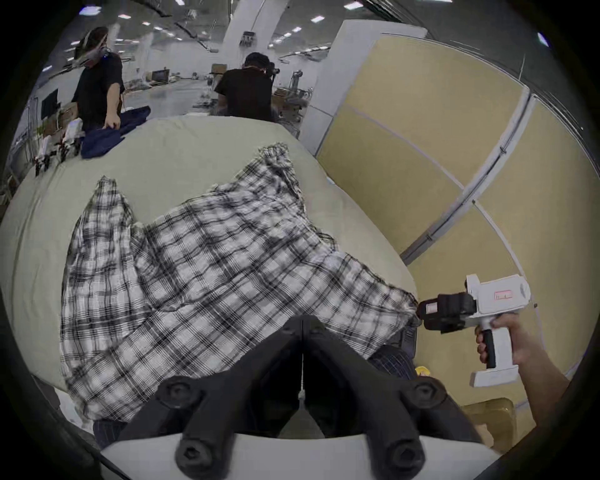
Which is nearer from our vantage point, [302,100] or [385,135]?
[385,135]

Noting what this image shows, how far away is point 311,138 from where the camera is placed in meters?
1.789

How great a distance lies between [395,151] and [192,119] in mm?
1062

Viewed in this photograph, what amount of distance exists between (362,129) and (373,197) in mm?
423

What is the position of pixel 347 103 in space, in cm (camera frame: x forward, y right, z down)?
(91.7, 31.0, -90.2)

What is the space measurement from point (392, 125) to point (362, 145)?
0.218 m

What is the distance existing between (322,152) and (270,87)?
708 mm

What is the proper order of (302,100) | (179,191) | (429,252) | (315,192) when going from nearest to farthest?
(179,191) → (315,192) → (429,252) → (302,100)

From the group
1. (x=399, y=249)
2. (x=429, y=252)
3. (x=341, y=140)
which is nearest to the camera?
(x=429, y=252)

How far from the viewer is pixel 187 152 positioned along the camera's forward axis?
46.5 centimetres

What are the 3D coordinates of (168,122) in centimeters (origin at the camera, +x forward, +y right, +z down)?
(59.2, -66.4, -59.7)

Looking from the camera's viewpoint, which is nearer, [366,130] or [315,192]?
[315,192]

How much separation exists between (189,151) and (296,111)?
3930mm

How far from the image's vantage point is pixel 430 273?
25.84 inches

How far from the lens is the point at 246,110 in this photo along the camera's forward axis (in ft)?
3.417

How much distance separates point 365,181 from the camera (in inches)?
36.49

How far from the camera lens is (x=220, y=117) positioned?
30.26 inches

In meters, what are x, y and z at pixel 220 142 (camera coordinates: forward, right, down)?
(0.571, -0.307, -0.380)

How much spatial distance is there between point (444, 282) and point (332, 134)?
1.115 metres

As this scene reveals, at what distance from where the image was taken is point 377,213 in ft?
2.899

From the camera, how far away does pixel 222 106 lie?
3.529ft

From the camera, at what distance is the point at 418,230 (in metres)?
0.699

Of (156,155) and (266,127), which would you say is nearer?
(156,155)
